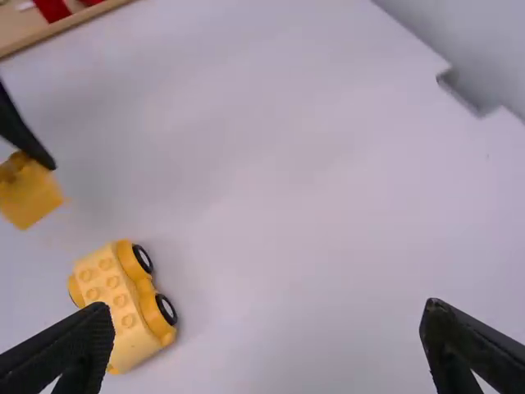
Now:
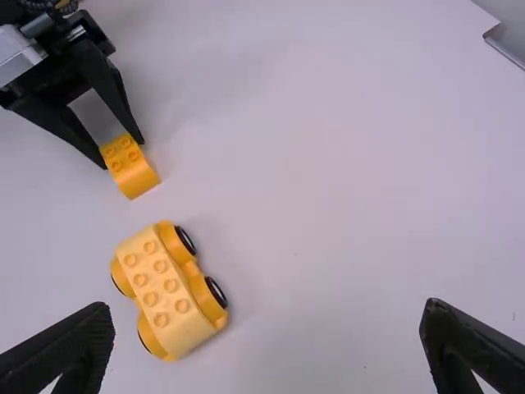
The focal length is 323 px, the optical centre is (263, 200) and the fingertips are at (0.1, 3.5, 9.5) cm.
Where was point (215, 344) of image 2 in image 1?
[161, 358]
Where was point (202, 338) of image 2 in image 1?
[147, 353]
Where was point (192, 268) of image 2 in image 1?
[145, 286]
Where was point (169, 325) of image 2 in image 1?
[115, 339]
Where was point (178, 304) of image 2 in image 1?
[124, 319]
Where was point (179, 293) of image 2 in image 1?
[127, 308]
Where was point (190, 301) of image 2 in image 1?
[137, 317]
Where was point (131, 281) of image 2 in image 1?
[84, 295]
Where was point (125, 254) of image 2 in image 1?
[81, 270]
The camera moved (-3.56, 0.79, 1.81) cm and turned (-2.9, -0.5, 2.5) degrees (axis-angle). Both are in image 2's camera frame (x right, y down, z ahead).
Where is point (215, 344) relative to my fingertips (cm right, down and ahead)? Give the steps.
Match in image 1: (161, 358)
Lens distortion: small
With the camera's turn undone = (161, 358) rotated by (2.9, 0.5, -2.5) degrees = (173, 342)
Shift in x = 173 - 215 = -42 px
Pixels from centre = 173 - 263 = -90 px
Depth = (focal length * move right - pixels from centre * move ahead) / shift = (323 * (-3.56) - (-90) * 1.81) / (-42) = (-1149.88 - (-162.9)) / (-42) = -986.98 / (-42) = 23.5 cm
Right of the camera = (x - centre x) * depth / focal length = (215 - 263) * 23.5 / 323 = -3.5 cm
Down from the camera = (y - centre y) * depth / focal length = (344 - 200) * 23.5 / 323 = 10.5 cm
From the fingertips = (right, down, depth) - fingertips = (-3.5, 10.5, 23.5) - (0.1, 3.5, 9.5) = (-3.6, 7.0, 14.0) cm
Would the fingertips close on that exact spot? no
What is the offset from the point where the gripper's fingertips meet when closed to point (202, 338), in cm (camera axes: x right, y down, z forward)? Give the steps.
Match in image 1: (147, 353)
Lens distortion: small
With the camera's turn undone = (147, 353) rotated by (2.9, 0.5, -2.5) degrees = (159, 338)
Shift in x = 159 - 202 = -43 px
Pixels from centre = 159 - 263 = -104 px
Depth = (focal length * move right - pixels from centre * move ahead) / shift = (323 * (-3.56) - (-104) * 1.81) / (-43) = (-1149.88 - (-188.24)) / (-43) = -961.64 / (-43) = 22.4 cm
Right of the camera = (x - centre x) * depth / focal length = (202 - 263) * 22.4 / 323 = -4.2 cm
Down from the camera = (y - centre y) * depth / focal length = (338 - 200) * 22.4 / 323 = 9.6 cm
From the fingertips = (right, down, depth) - fingertips = (-4.2, 9.6, 22.4) - (0.1, 3.5, 9.5) = (-4.3, 6.1, 12.9) cm
Would the fingertips close on that exact spot? no
